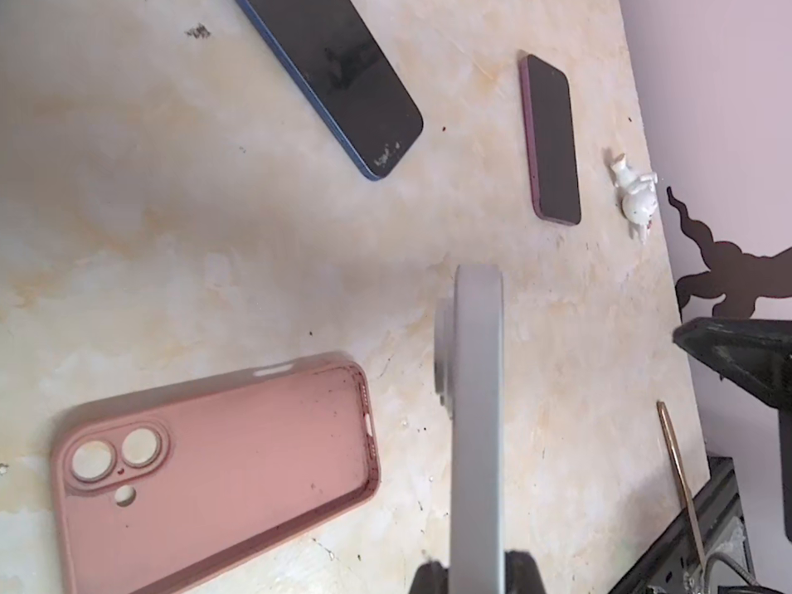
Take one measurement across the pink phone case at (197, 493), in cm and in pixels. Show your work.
True span ≈ 15.1 cm
Edges: (58, 523), (376, 455)
Span in pixels = √((376 - 58)² + (523 - 455)²) = 325 px
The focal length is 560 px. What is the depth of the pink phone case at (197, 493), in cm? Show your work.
Distance = focal length × true span / span in pixels = 560 × 15.1 / 325 = 26.0 cm
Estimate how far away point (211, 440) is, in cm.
25.9
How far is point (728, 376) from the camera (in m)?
0.215
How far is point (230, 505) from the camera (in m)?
0.261
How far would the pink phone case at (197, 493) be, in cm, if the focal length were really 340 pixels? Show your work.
Distance = focal length × true span / span in pixels = 340 × 15.1 / 325 = 15.8 cm
